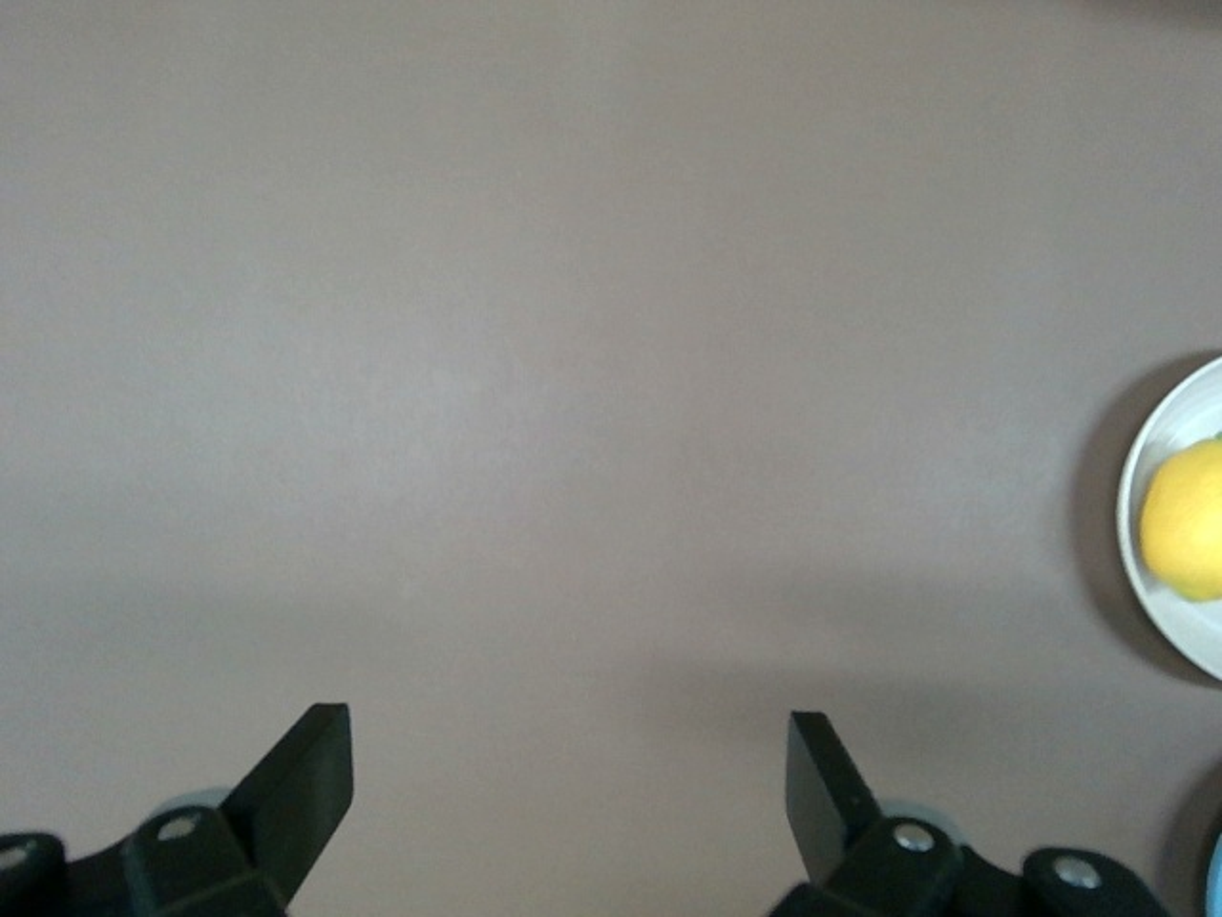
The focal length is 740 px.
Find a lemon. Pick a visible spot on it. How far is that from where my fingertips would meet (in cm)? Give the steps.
Where the fingertips would meet: pixel (570, 746), depth: about 16.4 cm
Lemon: pixel (1186, 522), depth: about 37.0 cm
Ahead = object depth - fingertip depth = 37.0 - 16.4 = 20.6 cm
Right of the fingertips: about 29.8 cm
Down from the fingertips: about -3.4 cm
Total distance = sqrt(ahead^2 + right^2 + down^2) = sqrt(20.6^2 + 29.8^2 + (-3.4)^2) = 36.4 cm
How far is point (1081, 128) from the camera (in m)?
0.44
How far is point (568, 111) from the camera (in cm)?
44.3
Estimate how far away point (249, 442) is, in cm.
43.9
